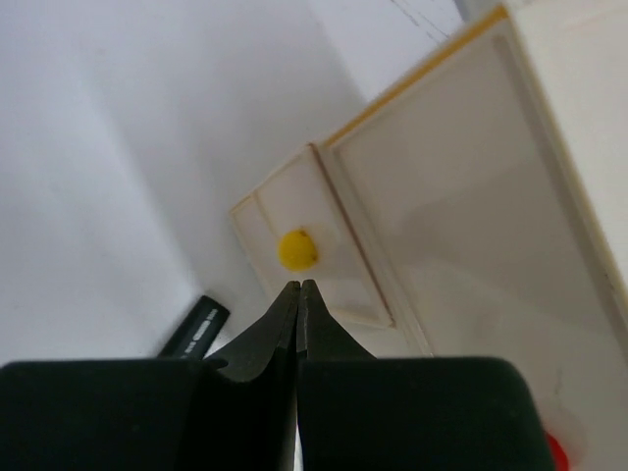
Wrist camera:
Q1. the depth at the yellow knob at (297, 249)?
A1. I'd estimate 17.2 cm.

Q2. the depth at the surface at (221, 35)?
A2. I'd estimate 29.6 cm.

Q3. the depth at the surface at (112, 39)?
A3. I'd estimate 26.4 cm.

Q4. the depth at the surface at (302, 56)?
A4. I'd estimate 32.4 cm.

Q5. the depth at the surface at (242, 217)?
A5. I'd estimate 25.2 cm.

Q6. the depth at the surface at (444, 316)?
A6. I'd estimate 12.4 cm.

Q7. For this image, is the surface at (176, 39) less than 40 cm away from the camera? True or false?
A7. True

